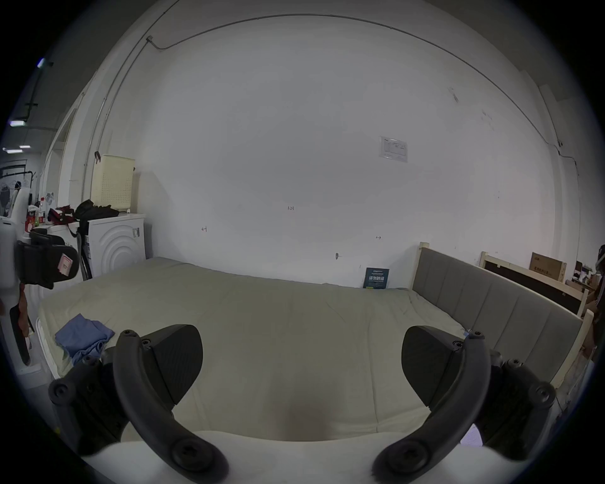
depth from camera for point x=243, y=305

Approximately 75.8 centimetres.

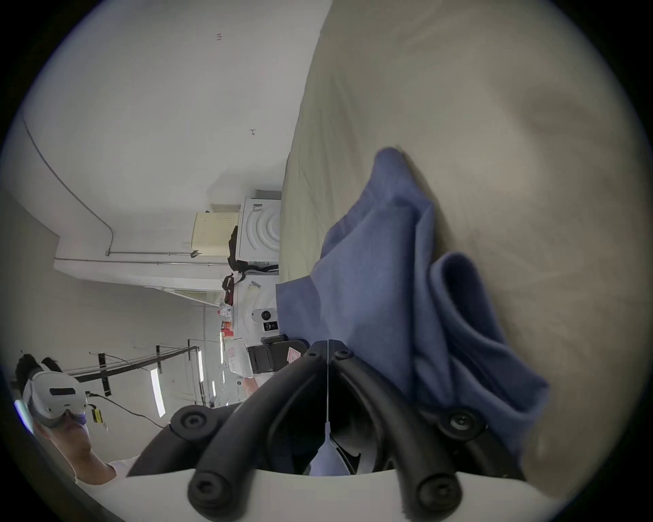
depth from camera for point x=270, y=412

Approximately 4.9 centimetres.

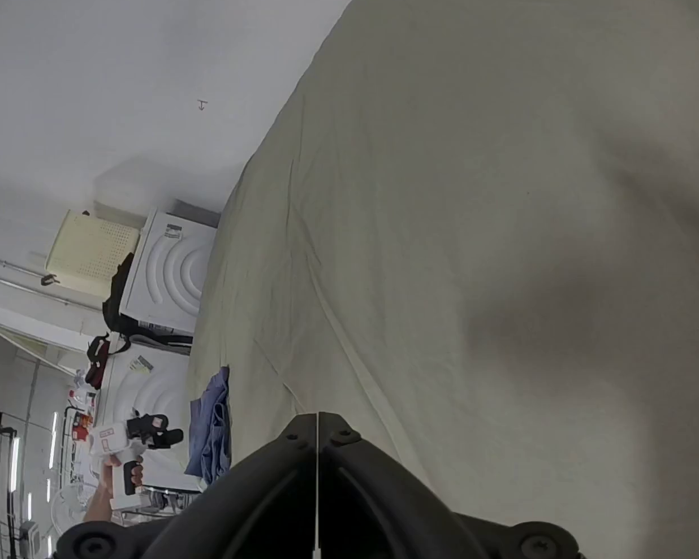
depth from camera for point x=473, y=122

Approximately 20.6 centimetres.

